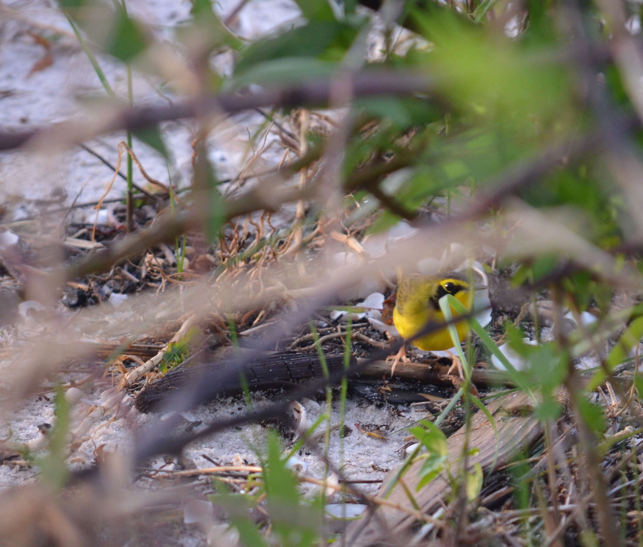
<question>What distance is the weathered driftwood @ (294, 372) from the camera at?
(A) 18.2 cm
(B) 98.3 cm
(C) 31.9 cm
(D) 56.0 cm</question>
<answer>D</answer>
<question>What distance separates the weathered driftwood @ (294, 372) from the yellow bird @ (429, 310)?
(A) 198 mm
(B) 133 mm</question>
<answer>B</answer>
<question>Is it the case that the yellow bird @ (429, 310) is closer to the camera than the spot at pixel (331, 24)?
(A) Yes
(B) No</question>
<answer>B</answer>
